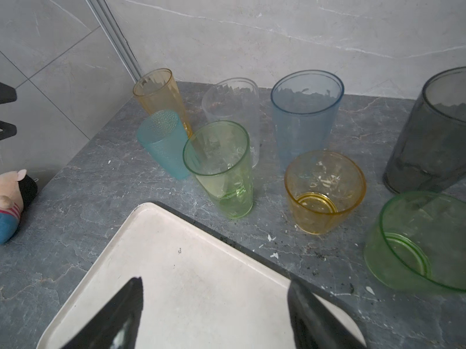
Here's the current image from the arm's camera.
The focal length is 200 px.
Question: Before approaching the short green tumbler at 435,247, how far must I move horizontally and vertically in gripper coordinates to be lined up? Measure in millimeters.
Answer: Move the gripper 251 mm to the right and 83 mm down.

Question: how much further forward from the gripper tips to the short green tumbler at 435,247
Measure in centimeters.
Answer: Still 10.6 cm.

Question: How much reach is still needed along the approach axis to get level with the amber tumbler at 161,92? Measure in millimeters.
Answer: Close to 319 mm.

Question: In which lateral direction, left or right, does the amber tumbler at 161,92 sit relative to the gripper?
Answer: For the amber tumbler at 161,92, it's left.

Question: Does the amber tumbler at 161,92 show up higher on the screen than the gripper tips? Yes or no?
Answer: Yes.

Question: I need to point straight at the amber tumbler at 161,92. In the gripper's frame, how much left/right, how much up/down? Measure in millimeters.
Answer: To line the gripper up with the amber tumbler at 161,92 in its own frame, it should move 103 mm to the left and 54 mm up.

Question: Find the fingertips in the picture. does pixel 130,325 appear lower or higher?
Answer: In the picture, pixel 130,325 appears lower than the fingertips.

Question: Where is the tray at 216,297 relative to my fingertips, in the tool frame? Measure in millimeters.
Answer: Using the gripper's own axes, the move from the fingertips to the tray at 216,297 is 2 mm to the left, 175 mm down and 110 mm forward.

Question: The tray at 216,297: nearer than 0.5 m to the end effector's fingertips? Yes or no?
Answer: yes

